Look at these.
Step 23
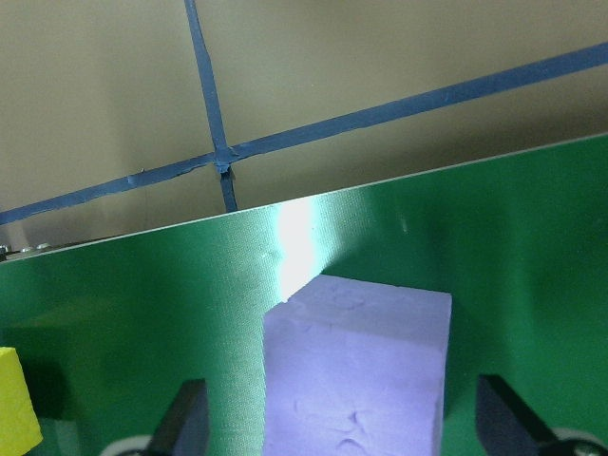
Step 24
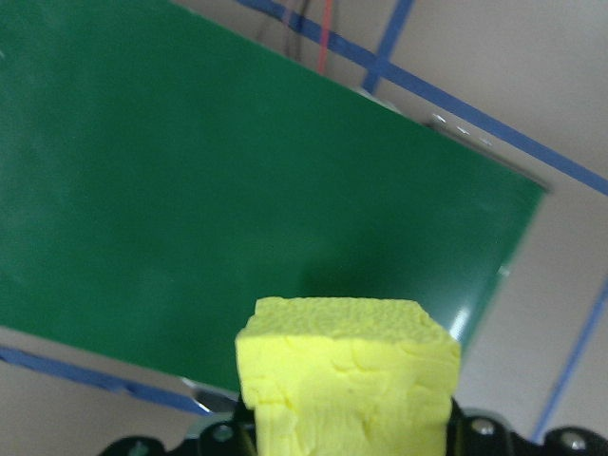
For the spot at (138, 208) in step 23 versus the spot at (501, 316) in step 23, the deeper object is the spot at (138, 208) in step 23.
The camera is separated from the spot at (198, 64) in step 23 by 0.288 m.
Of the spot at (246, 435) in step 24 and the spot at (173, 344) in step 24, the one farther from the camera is the spot at (173, 344) in step 24.
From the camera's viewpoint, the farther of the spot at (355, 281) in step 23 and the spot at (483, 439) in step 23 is the spot at (355, 281) in step 23.
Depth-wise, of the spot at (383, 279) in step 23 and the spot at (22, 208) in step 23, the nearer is the spot at (383, 279) in step 23.
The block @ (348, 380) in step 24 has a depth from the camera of 0.120 m.
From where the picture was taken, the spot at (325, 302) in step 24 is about 0.145 m away.
